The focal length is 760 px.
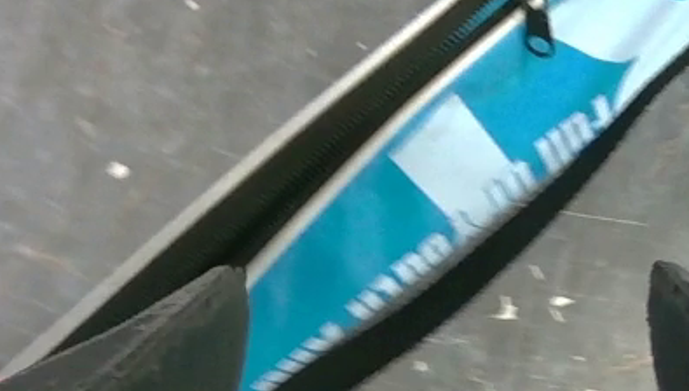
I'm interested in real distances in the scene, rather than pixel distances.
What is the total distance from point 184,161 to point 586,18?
23.0 centimetres

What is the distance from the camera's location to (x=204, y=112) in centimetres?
39.6

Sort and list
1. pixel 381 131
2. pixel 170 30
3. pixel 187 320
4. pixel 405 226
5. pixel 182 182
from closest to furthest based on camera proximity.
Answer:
pixel 187 320 → pixel 381 131 → pixel 405 226 → pixel 182 182 → pixel 170 30

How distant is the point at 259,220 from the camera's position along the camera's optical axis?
0.21 meters

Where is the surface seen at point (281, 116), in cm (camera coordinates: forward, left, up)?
(38.9, 3.0, 4.0)

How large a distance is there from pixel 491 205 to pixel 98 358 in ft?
0.55

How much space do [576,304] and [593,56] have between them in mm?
141

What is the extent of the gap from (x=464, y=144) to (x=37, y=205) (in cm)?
25.0

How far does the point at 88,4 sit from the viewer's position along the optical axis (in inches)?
16.91

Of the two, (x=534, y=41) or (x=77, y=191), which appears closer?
(x=534, y=41)

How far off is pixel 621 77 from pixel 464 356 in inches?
5.86

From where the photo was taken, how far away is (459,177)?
235 millimetres

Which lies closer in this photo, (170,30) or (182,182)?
(182,182)

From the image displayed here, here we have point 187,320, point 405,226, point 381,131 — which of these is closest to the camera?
point 187,320

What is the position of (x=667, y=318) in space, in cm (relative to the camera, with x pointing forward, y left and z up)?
(12.9, -5.8, -2.2)

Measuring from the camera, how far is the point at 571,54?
22.5 cm

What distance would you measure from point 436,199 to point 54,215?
0.23 m

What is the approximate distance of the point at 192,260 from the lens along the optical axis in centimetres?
20.2

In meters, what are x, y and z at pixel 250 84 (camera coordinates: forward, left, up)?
(0.397, 0.046, 0.057)

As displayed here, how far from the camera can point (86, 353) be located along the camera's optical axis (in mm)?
106

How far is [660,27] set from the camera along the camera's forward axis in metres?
0.24

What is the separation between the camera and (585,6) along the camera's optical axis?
215mm

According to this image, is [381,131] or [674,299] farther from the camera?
[381,131]
